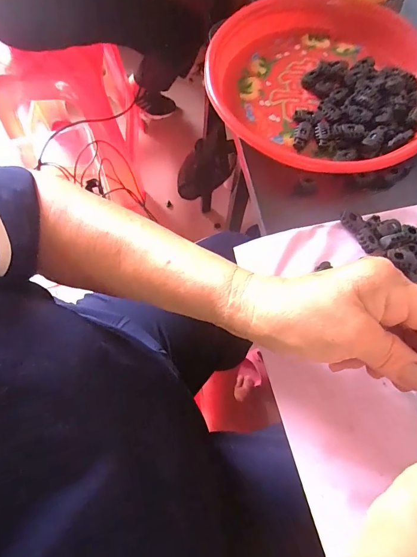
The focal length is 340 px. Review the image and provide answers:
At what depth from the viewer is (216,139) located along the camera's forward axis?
0.871m

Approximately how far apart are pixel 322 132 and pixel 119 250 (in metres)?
0.234

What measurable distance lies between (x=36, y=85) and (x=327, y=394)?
0.916 meters

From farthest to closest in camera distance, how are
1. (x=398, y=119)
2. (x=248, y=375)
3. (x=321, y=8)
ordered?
(x=248, y=375), (x=321, y=8), (x=398, y=119)

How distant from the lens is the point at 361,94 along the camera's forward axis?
0.348 meters

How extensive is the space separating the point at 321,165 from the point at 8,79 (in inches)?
31.66

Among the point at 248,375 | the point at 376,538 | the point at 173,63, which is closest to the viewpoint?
the point at 376,538

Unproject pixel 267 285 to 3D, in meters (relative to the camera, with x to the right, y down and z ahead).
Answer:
(0.038, 0.005, 0.219)

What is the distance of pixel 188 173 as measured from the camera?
3.076 ft

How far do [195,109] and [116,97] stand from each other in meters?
0.401

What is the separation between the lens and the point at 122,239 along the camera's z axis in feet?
0.840

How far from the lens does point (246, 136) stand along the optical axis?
328mm

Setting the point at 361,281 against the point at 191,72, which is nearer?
the point at 361,281

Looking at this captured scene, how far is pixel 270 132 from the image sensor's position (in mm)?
351

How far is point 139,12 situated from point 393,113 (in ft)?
2.558

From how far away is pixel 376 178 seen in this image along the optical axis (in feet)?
1.092

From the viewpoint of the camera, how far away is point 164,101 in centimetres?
129.3

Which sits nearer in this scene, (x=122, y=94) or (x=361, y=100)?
(x=361, y=100)

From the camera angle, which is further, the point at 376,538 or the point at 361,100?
the point at 361,100

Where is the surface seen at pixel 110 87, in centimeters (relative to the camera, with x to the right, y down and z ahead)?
(-35.3, -68.1, 123.0)

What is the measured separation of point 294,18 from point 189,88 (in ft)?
3.847

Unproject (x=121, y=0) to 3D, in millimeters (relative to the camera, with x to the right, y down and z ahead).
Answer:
(-205, -650, 814)

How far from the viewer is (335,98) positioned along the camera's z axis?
0.356 metres
